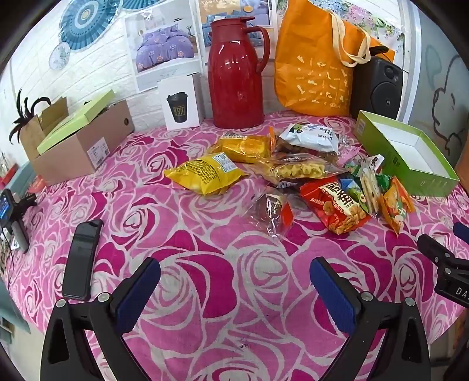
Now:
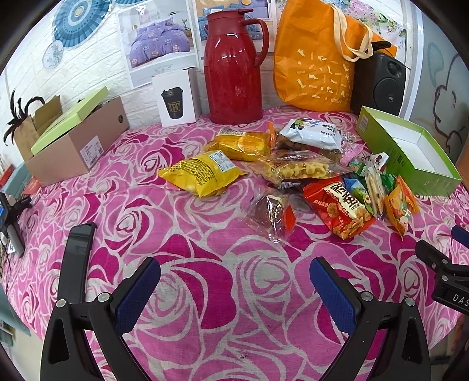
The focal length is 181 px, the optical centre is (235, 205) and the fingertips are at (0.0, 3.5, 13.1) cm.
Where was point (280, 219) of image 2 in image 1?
[278, 216]
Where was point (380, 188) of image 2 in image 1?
[374, 187]
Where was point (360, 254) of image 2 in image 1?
[355, 250]
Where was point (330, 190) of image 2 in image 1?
[325, 189]
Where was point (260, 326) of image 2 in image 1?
[259, 316]
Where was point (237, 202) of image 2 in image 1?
[238, 200]
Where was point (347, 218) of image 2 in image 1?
[342, 215]
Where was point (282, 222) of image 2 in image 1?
[280, 218]
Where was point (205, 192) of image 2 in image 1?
[209, 190]
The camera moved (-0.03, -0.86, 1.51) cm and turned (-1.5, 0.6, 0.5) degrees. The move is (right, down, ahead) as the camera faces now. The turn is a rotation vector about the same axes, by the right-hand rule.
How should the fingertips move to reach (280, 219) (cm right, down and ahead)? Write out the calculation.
Match in image 1: (278, 216)
Lens distortion: small
Corrected for the turn = (278, 216) rotated by (1.5, -0.6, -0.5) degrees = (276, 211)
Parallax in y = 211 - 219 = -8 px, too small to triangulate
Depth: about 18.3 cm
Right of the camera: about 4.7 cm
Down from the camera: about 1.5 cm
From the fingertips = (right, down, depth) - fingertips = (4.7, 1.5, 18.3) - (0.0, 3.5, 13.1) = (4.7, -2.0, 5.2) cm
Between the fingers? no
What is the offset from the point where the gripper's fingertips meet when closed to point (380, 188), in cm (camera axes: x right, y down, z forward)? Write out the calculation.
Match in image 1: (374, 187)
Lens distortion: too large to triangulate
Depth: about 19.8 cm
Right of the camera: about 20.8 cm
Down from the camera: about -2.6 cm
From the fingertips = (right, down, depth) - fingertips = (20.8, -2.6, 19.8) - (0.0, 3.5, 13.1) = (20.8, -6.1, 6.7) cm
Between the fingers? no
